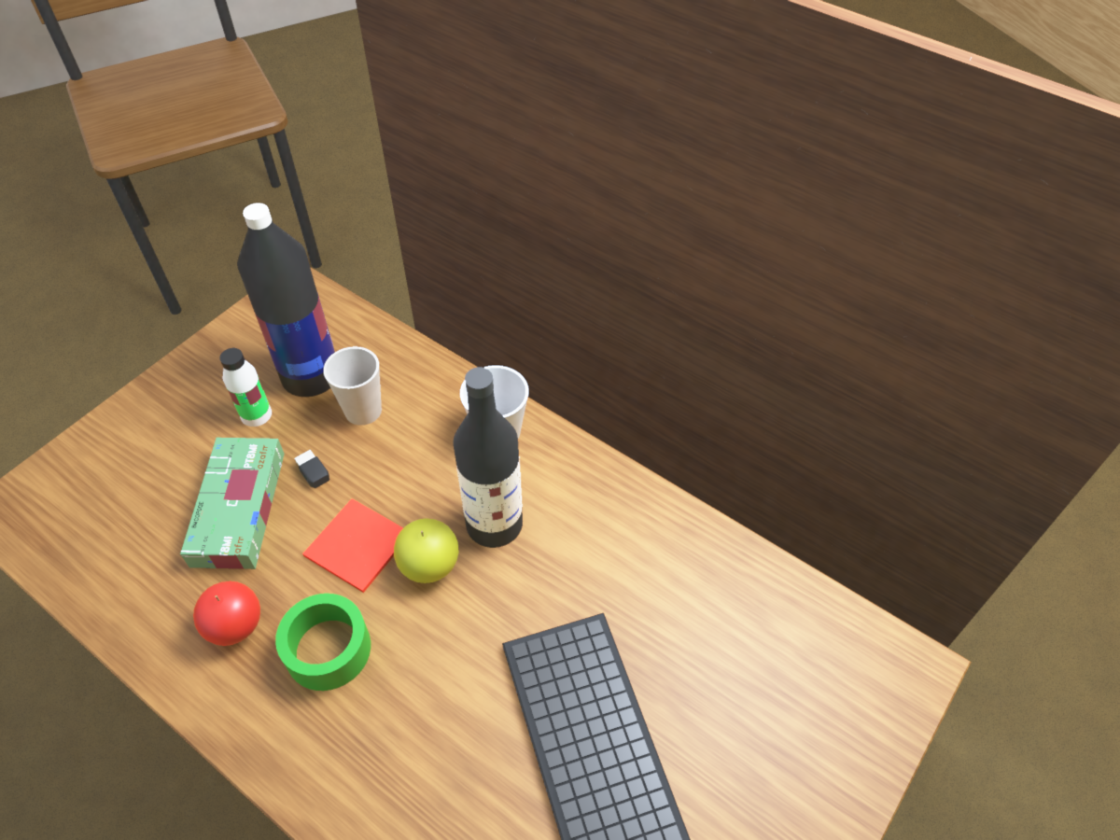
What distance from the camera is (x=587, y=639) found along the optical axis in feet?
3.61

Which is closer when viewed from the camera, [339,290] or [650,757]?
[650,757]

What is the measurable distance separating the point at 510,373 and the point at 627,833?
0.60 meters

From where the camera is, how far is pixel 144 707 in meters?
1.75

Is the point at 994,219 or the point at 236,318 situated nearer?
the point at 994,219

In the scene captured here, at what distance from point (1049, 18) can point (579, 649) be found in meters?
2.98

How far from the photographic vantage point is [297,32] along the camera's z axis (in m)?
3.19

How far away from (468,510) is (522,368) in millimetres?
674

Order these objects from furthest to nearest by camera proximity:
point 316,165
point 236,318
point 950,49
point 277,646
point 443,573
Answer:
point 316,165, point 236,318, point 443,573, point 277,646, point 950,49

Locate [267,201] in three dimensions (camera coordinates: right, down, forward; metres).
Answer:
(-0.847, -0.633, 2.644)

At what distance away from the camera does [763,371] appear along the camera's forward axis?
135.1 cm

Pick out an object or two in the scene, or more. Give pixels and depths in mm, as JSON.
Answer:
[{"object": "cup", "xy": [354, 372], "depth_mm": 1305}, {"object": "box", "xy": [233, 504], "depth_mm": 1189}]

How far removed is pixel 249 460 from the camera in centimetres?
123.1

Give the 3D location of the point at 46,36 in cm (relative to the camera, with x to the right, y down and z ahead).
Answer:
(-162.2, -120.9, 288.4)

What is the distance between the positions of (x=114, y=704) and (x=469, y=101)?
1307 millimetres

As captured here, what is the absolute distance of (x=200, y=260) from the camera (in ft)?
8.18

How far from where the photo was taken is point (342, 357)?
127.8 cm

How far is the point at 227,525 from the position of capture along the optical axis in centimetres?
116.9
